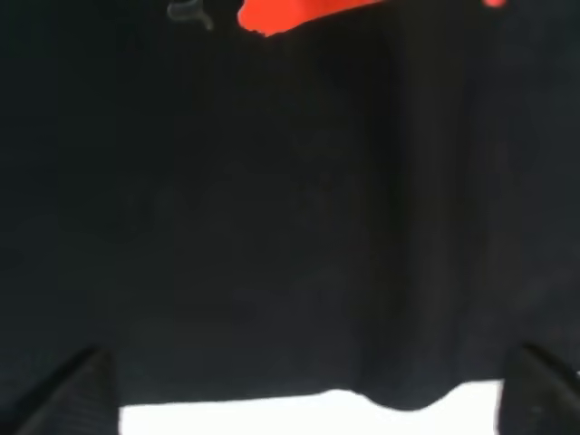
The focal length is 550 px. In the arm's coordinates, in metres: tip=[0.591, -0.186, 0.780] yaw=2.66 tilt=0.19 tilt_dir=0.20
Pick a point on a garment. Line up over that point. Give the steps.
Garment: at (327, 204)
Going straight down, the gripper lands at: (319, 240)
Offset right in the picture ≈ 0.002 m
Offset up in the picture ≈ 0.012 m
Picture right, in the arm's axes = (cos(yaw), sin(yaw)) = (cos(2.66), sin(2.66)) = (-0.886, 0.463)
Picture up, in the arm's axes = (-sin(yaw), cos(yaw)) = (-0.463, -0.886)
Move = offset right * picture right + offset up * picture up = 0.002 * (-0.886, 0.463) + 0.012 * (-0.463, -0.886) = (-0.007, -0.010) m
Goal = tip + move = (0.591, -0.186) + (-0.007, -0.010) = (0.584, -0.196) m
Distance to move = sqrt((-0.007)^2 + (-0.010)^2) = 0.012 m
Lined up already (within 0.02 m)? 0.012 < 0.02, so yes
